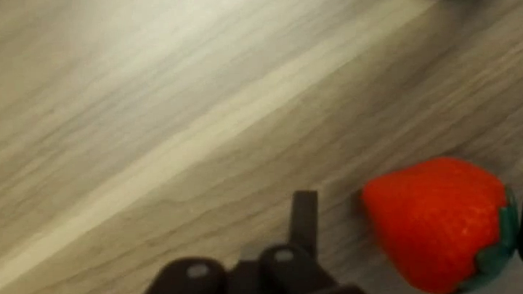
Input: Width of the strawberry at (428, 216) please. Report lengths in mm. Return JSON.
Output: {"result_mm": 43}
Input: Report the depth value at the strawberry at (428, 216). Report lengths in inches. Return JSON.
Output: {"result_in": 6.0}
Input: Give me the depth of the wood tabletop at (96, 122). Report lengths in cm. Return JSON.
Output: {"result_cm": 19.5}
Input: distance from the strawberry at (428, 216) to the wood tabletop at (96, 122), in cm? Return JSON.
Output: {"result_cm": 12.4}
